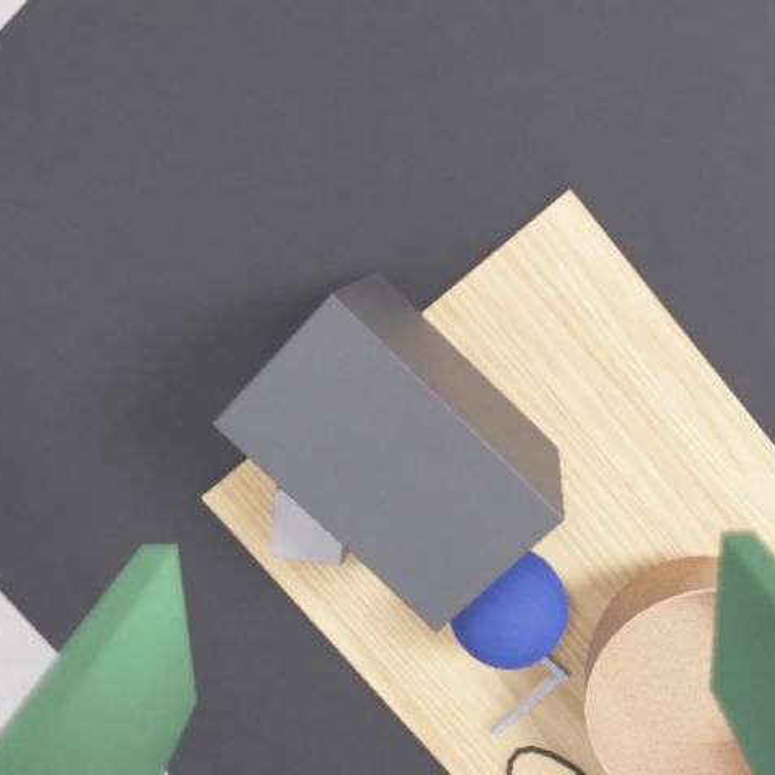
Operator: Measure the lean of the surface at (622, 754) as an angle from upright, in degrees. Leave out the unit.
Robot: 7
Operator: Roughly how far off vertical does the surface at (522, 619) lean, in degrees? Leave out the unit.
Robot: 67
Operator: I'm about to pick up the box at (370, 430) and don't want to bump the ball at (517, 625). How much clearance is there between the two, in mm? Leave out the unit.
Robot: 4
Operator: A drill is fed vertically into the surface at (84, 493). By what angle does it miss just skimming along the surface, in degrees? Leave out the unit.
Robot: 90
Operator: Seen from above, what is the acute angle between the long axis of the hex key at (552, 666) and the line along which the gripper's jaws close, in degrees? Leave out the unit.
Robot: 46
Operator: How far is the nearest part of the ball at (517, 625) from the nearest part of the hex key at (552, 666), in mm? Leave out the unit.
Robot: 17
